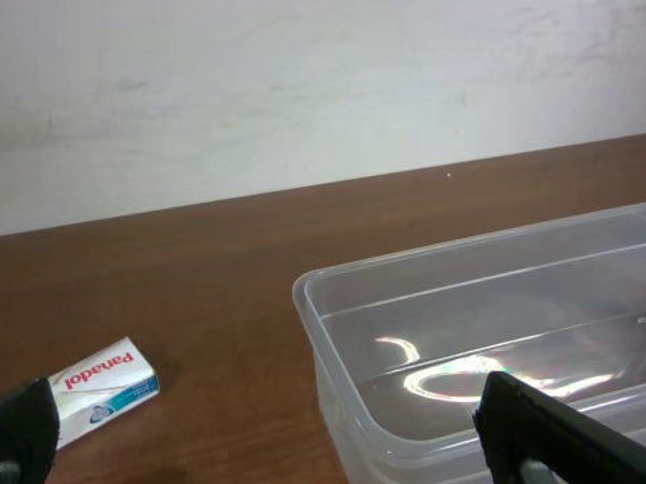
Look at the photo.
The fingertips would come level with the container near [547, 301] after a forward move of 20cm.
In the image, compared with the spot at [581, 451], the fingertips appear higher.
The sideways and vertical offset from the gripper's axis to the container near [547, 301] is 20cm right and 11cm down.
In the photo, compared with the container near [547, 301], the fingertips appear lower.
